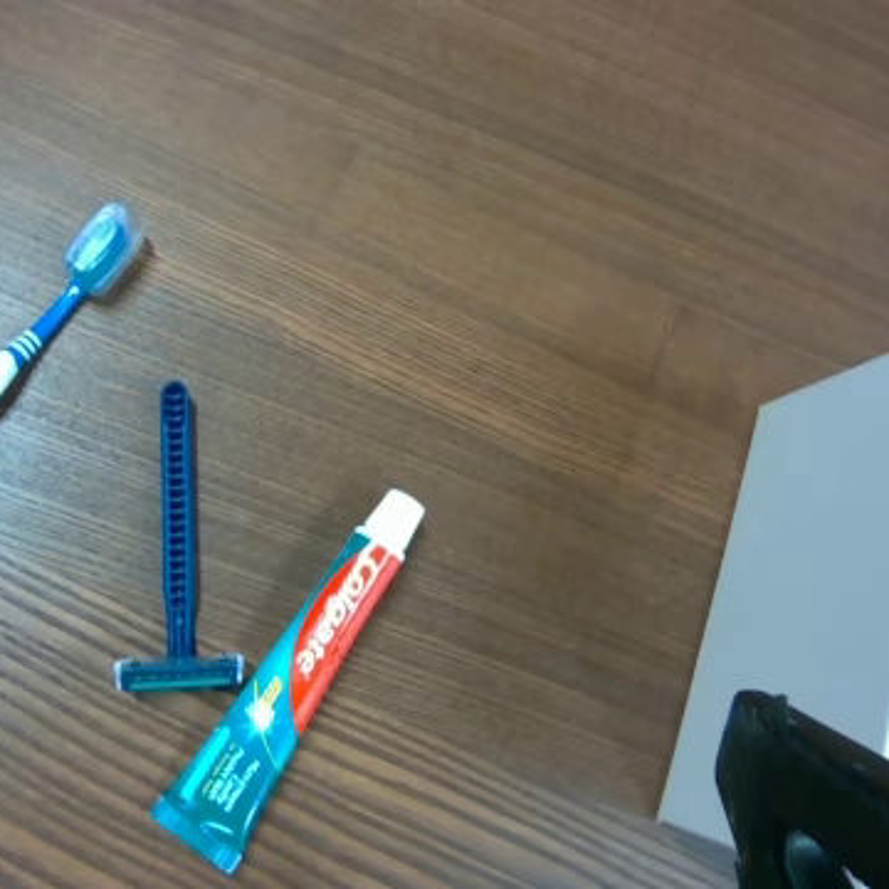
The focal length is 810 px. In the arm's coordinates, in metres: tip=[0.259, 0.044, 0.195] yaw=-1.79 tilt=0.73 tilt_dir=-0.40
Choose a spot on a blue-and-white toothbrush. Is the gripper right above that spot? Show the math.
Blue-and-white toothbrush: pixel (109, 238)
Where the gripper would land: (244, 684)
Gap right in the picture ~ -0.059 m
Gap up in the picture ~ 0.162 m
Picture right, in the arm's axes = (cos(yaw), sin(yaw)) = (cos(-1.79), sin(-1.79)) = (-0.217, -0.976)
Picture up, in the arm's axes = (-sin(yaw), cos(yaw)) = (0.976, -0.217)
Move = gap right * picture right + gap up * picture up = -0.059 * (-0.217, -0.976) + 0.162 * (0.976, -0.217) = (0.171, 0.022) m
Target = tip + move = (0.259, 0.044) + (0.171, 0.022) = (0.430, 0.066) m
Length of the move = sqrt(0.171**2 + 0.022**2) = 0.172 m
Lined up (within 0.02 m)? 0.172 >= 0.02, so no
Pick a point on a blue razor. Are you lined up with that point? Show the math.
Blue razor: pixel (186, 670)
Where the gripper would land: (244, 684)
Gap right in the picture ~ -0.021 m
Gap up in the picture ~ 0.005 m
Picture right, in the arm's axes = (cos(yaw), sin(yaw)) = (cos(-1.79), sin(-1.79)) = (-0.217, -0.976)
Picture up, in the arm's axes = (-sin(yaw), cos(yaw)) = (0.976, -0.217)
Move = gap right * picture right + gap up * picture up = -0.021 * (-0.217, -0.976) + 0.005 * (0.976, -0.217) = (0.009, 0.019) m
Target = tip + move = (0.259, 0.044) + (0.009, 0.019) = (0.268, 0.063) m
Length of the move = sqrt(0.009**2 + 0.019**2) = 0.021 m
Lined up (within 0.02 m)? 0.021 >= 0.02, so no
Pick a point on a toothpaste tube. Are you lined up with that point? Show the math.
Toothpaste tube: pixel (208, 806)
Where the gripper would land: (244, 684)
Gap right in the picture ~ -0.010 m
Gap up in the picture ~ -0.041 m
Picture right, in the arm's axes = (cos(yaw), sin(yaw)) = (cos(-1.79), sin(-1.79)) = (-0.217, -0.976)
Picture up, in the arm's axes = (-sin(yaw), cos(yaw)) = (0.976, -0.217)
Move = gap right * picture right + gap up * picture up = -0.010 * (-0.217, -0.976) + (-0.041) * (0.976, -0.217) = (-0.038, 0.019) m
Target = tip + move = (0.259, 0.044) + (-0.038, 0.019) = (0.221, 0.063) m
Length of the move = sqrt((-0.038)**2 + 0.019**2) = 0.042 m
Lined up (within 0.02 m)? 0.042 >= 0.02, so no
